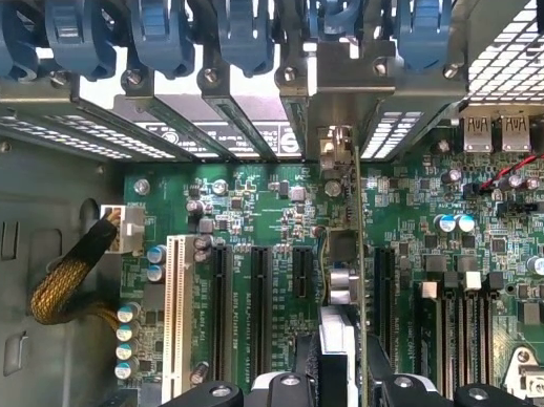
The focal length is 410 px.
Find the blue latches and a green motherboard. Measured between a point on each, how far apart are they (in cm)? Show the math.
Blue latches: pixel (243, 28), depth ≈ 9.3 cm
Green motherboard: pixel (265, 196), depth ≈ 21.5 cm
Offset across the image ≈ 4.0 cm
Depth offset = 21.5 - 9.3 = 12.2 cm
Distance = √(offset across the image² + depth offset²) = √(4.0² + 12.2²) = 12.8 cm
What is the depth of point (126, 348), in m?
0.205
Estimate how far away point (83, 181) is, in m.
0.196
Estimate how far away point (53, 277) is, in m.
0.148
